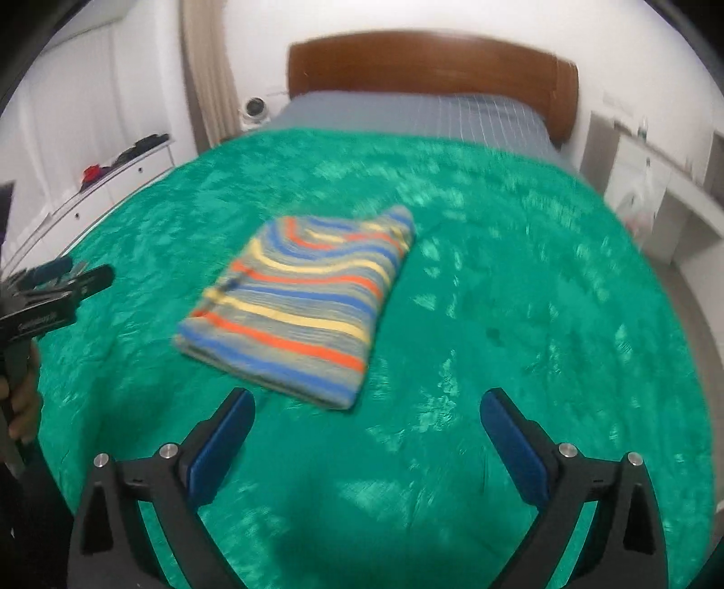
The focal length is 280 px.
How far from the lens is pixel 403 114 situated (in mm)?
1009

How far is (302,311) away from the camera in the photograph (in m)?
0.258

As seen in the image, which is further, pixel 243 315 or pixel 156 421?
pixel 243 315

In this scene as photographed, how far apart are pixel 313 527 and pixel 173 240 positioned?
45.6 centimetres

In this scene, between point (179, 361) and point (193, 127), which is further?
point (193, 127)

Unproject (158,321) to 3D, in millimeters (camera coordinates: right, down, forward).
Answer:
(-241, 16, 253)

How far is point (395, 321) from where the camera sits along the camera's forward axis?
248mm

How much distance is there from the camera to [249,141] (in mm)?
858

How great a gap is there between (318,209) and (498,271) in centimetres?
27.8

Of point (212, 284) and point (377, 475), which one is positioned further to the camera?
point (212, 284)

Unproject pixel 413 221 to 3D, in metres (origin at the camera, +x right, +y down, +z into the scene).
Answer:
(0.066, -0.121, 0.369)

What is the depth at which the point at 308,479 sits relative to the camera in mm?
155

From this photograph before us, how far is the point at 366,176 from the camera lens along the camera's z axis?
0.505m

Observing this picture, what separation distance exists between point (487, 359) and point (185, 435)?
258 millimetres

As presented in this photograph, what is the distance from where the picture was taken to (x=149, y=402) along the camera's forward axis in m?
0.184

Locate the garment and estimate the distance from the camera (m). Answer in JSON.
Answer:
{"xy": [308, 299], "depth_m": 0.270}

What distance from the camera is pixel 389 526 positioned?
0.133 meters

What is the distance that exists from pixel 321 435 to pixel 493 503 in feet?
0.427
